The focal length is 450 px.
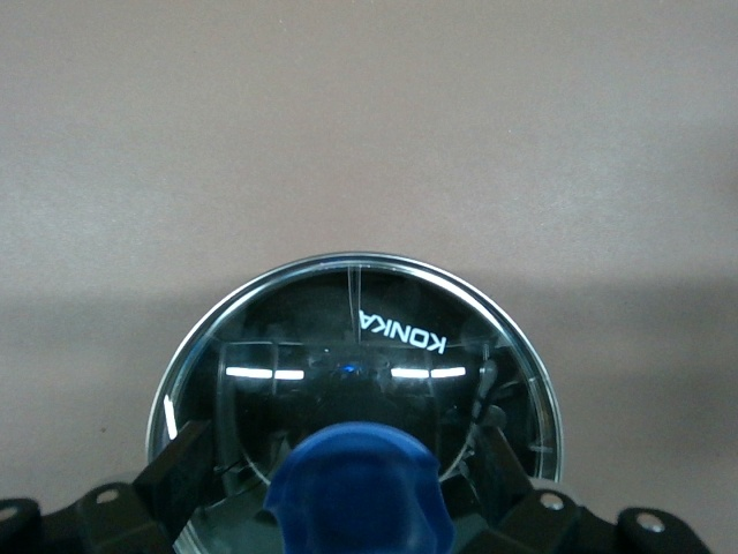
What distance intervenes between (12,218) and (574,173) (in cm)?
33.5

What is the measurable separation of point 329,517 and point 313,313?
7.8 cm

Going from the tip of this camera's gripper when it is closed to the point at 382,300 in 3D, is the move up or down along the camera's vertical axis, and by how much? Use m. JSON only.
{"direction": "up", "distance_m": 0.054}

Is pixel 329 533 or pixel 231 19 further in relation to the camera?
pixel 231 19

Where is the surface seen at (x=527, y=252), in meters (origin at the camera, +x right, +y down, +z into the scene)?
(0.094, -0.018, 0.272)

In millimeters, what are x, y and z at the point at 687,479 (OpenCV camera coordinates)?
(200, 126, 282)

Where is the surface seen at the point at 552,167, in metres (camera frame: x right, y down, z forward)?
(0.110, -0.069, 0.271)

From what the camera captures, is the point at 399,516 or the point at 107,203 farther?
the point at 107,203

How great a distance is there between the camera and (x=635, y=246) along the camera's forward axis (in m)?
0.275

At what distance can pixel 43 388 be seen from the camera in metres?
0.263

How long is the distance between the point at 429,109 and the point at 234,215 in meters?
0.132

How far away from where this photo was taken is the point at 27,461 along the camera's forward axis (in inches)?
10.40

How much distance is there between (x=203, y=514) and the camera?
0.192 meters

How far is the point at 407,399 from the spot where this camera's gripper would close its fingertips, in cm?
3.4

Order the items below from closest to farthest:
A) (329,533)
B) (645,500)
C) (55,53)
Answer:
(329,533) < (55,53) < (645,500)

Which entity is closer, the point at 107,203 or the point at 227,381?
the point at 227,381

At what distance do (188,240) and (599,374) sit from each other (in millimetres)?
263

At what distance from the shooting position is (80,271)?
261mm

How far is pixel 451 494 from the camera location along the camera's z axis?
186 millimetres

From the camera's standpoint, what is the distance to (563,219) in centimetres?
27.2

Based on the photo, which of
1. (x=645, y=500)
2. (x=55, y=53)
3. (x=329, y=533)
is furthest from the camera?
(x=645, y=500)

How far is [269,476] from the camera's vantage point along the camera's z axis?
19.3cm

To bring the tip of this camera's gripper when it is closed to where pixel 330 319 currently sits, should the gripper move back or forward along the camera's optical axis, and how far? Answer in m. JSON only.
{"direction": "forward", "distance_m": 0.022}

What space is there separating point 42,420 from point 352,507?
8.93 inches

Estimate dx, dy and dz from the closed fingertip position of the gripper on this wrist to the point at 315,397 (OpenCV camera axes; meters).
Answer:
(-0.013, -0.014, 0.021)

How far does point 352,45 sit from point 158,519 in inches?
9.99

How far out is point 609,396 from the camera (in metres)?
0.278
